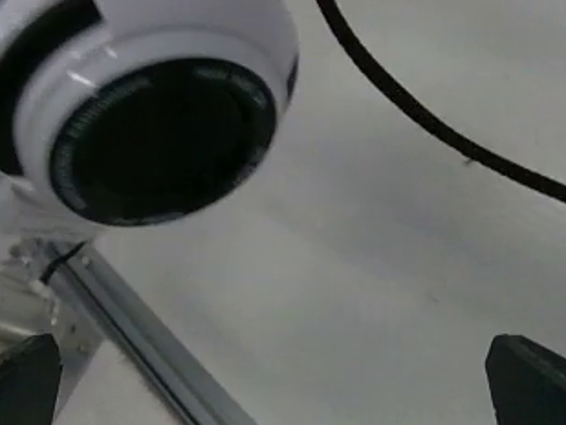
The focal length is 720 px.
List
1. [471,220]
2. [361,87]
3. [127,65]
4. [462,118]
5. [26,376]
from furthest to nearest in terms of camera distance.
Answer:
1. [361,87]
2. [462,118]
3. [471,220]
4. [127,65]
5. [26,376]

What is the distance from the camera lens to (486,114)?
0.388 m

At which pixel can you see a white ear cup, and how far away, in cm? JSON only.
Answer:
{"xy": [134, 88], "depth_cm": 19.3}

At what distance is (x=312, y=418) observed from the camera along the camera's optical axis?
0.386 meters

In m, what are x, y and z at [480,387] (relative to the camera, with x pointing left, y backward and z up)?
(-0.091, -0.330, -0.081)

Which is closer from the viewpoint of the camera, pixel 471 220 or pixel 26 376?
pixel 26 376

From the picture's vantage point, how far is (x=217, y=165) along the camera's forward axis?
225 mm

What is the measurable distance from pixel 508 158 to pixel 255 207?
178 mm

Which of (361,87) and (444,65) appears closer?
(444,65)

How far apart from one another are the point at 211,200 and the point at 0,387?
123 millimetres

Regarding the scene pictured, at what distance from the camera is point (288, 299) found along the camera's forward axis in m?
0.432

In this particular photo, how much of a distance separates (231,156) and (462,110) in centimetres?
21.2

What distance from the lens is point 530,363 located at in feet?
0.415

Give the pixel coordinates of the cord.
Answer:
[510, 171]

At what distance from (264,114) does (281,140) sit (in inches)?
10.87

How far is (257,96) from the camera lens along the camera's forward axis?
212mm

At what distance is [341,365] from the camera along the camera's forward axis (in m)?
0.387

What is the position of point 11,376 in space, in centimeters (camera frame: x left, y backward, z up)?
(4.7, -12.3, -2.8)

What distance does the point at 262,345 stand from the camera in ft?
1.412
